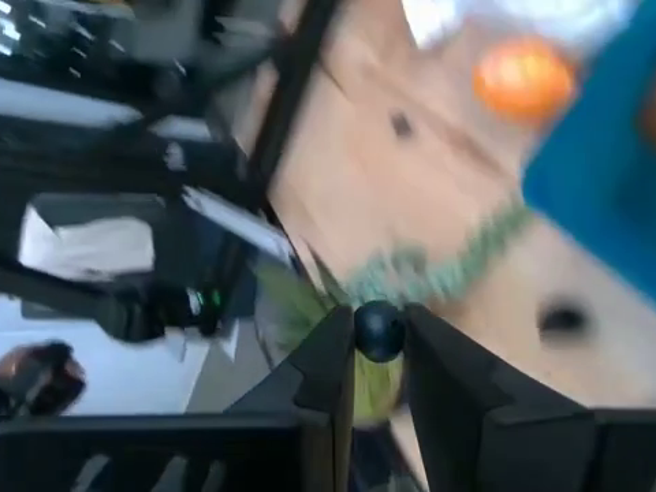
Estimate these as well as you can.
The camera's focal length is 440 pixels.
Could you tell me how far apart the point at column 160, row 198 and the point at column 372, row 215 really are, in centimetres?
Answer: Around 29.5 centimetres, point to point.
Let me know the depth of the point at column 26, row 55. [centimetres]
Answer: Looks like 276.5 centimetres.
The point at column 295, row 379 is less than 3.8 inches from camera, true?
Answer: Yes
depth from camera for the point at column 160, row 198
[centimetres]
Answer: That's 56.6 centimetres.
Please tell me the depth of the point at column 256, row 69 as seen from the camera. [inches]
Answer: 20.1 inches from the camera.
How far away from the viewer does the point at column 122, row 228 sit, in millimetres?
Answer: I'd say 1720 millimetres.
